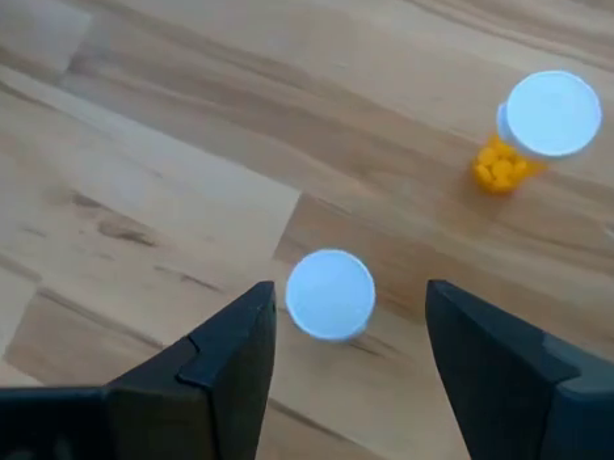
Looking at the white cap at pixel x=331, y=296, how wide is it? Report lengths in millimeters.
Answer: 27mm
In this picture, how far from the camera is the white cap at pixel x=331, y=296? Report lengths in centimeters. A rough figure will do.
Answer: 13cm
